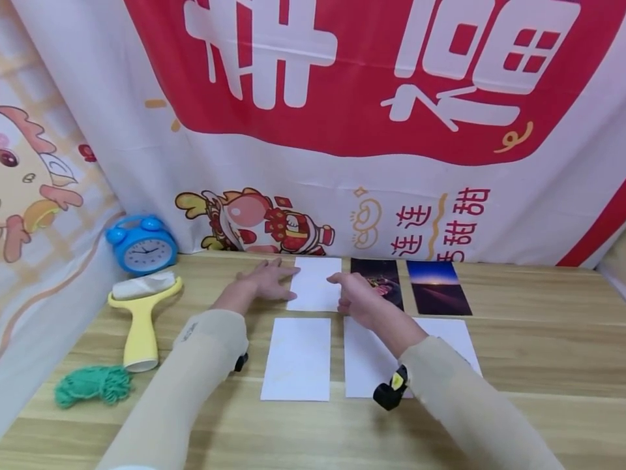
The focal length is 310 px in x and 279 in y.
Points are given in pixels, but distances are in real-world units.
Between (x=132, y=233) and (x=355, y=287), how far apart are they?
0.46 m

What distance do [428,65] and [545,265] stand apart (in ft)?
1.80

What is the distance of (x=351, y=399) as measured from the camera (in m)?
0.46

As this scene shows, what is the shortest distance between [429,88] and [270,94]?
0.24m

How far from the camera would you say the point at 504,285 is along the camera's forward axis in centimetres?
63.2

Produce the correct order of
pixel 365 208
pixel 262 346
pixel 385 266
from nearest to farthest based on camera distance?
pixel 262 346 → pixel 365 208 → pixel 385 266

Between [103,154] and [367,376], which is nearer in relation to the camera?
[367,376]

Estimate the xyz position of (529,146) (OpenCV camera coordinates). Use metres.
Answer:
(0.363, -0.165, 0.503)

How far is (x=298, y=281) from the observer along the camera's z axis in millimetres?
654

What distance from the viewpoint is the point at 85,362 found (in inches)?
20.96

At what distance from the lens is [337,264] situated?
0.69 m

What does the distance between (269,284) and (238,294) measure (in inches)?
2.91

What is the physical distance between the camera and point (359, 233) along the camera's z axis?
2.139 feet

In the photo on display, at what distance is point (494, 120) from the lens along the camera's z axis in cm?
47.5

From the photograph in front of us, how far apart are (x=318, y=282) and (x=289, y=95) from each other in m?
0.39

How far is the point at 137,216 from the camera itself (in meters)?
0.64

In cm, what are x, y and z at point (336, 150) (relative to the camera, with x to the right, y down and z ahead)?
(4.1, -15.6, 51.9)

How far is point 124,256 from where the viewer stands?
0.64 metres

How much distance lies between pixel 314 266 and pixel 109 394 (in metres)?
0.41

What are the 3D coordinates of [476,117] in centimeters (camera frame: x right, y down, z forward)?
(25.7, -20.4, 47.5)

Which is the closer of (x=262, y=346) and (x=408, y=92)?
(x=408, y=92)

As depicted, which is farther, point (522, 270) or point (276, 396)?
point (522, 270)

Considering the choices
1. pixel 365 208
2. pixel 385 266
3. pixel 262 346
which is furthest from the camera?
pixel 385 266
